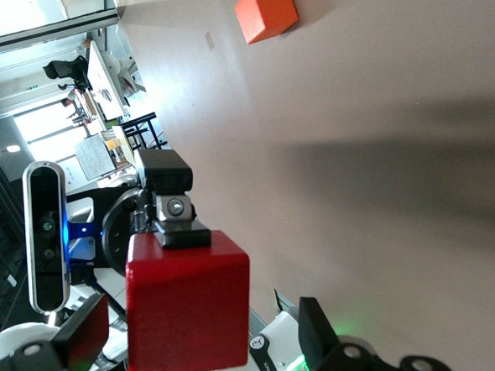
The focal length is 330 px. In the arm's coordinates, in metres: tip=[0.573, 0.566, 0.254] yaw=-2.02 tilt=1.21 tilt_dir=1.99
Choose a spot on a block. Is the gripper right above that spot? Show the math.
Block: pixel (184, 310)
Going straight down, the gripper lands at: (207, 304)
Offset right in the picture: about -0.004 m
Offset up in the picture: about -0.001 m
Picture right, in the arm's axes = (cos(yaw), sin(yaw)) = (cos(-2.02), sin(-2.02)) = (-0.434, -0.901)
Picture up, in the arm's axes = (-sin(yaw), cos(yaw)) = (0.901, -0.434)
Move = offset right * picture right + offset up * picture up = -0.004 * (-0.434, -0.901) + (-0.001) * (0.901, -0.434) = (0.001, 0.004) m
New position = tip + move = (0.573, 0.566) + (0.001, 0.004) = (0.574, 0.570) m
Distance to move = sqrt(0.001^2 + 0.004^2) = 0.004 m
Lined up (within 0.02 m)? 0.004 < 0.02, so yes
